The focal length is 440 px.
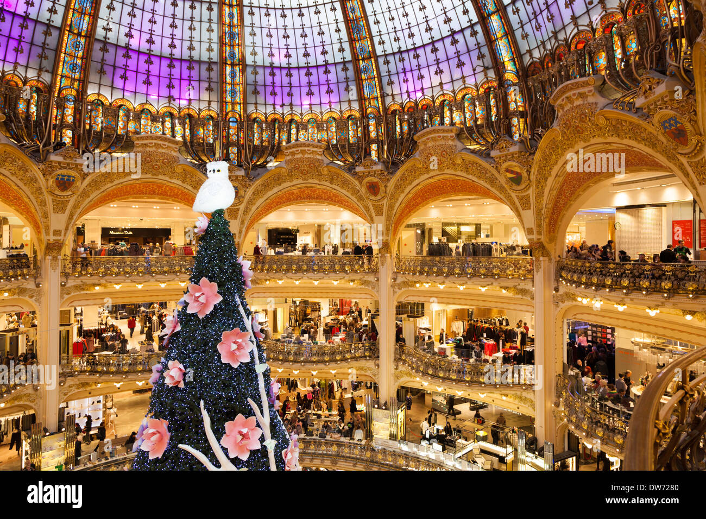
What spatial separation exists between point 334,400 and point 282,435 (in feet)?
61.7

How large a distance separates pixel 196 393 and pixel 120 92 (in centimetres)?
1922

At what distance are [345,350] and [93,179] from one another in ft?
46.3

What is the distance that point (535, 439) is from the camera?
17000mm

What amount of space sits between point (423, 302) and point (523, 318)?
24.9 ft

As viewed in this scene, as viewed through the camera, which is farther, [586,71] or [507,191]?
[507,191]

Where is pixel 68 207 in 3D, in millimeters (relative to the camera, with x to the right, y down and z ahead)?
(-12500, -2304, 19219)

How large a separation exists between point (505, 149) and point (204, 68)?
1447cm

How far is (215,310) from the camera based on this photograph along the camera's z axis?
6.07 metres

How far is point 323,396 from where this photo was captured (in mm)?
24797

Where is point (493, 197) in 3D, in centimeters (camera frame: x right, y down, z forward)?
(610, -267, 1892)

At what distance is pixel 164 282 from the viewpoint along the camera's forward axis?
2130cm

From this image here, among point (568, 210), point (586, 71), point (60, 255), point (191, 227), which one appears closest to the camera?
point (586, 71)

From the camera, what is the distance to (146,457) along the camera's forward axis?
18.5 ft

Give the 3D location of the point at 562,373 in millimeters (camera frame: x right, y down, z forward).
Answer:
(7955, 4323, 16609)

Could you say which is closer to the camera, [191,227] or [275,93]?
[275,93]

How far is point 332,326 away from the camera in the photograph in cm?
2512

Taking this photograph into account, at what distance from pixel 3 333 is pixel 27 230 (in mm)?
6240

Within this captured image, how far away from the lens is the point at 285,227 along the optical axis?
30359 millimetres

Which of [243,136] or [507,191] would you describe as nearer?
[507,191]

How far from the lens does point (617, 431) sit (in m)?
12.0

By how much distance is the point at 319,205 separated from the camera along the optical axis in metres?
27.7

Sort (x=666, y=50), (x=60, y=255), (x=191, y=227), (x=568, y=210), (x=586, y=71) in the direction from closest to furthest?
1. (x=666, y=50)
2. (x=586, y=71)
3. (x=568, y=210)
4. (x=60, y=255)
5. (x=191, y=227)
